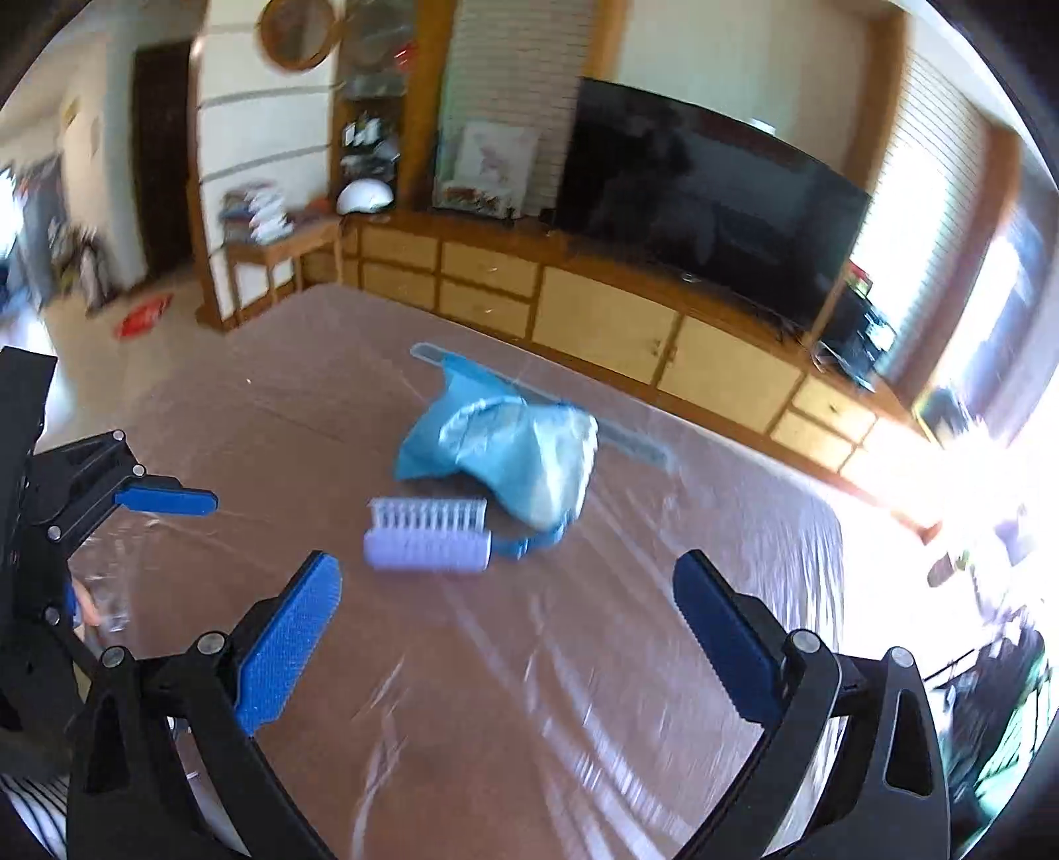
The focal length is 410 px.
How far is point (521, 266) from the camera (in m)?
1.545
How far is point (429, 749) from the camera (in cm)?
16.3
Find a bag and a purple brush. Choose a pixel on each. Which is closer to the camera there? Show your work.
Bag: at (510, 456), depth ≈ 24.9 cm
Purple brush: at (427, 540), depth ≈ 21.4 cm
Comparison: 21.4 < 24.9
Answer: purple brush
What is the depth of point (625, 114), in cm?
113.7
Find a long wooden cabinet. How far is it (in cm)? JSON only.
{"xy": [596, 311], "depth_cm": 154.9}
